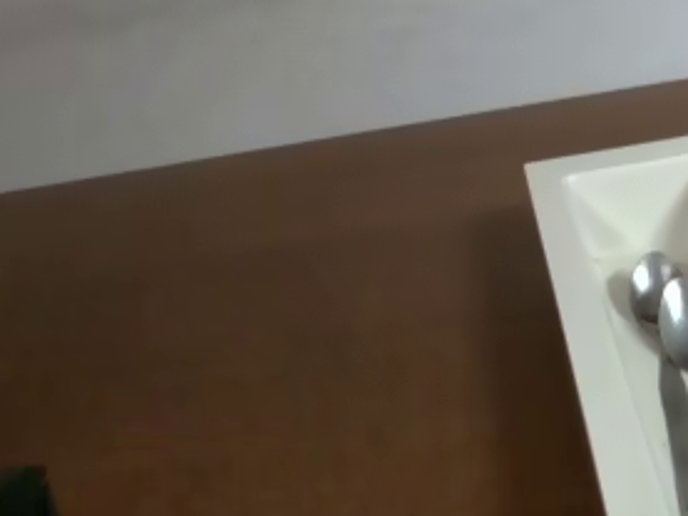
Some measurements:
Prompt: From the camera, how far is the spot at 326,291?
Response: Maybe 45.5 cm.

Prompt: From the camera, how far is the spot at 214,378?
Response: Maybe 41.5 cm.

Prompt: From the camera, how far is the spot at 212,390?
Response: Maybe 40.6 cm.

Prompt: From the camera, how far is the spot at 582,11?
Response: Maybe 56.8 cm.

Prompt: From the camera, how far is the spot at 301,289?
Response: Maybe 46.5 cm.

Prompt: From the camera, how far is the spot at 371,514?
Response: Maybe 31.7 cm.

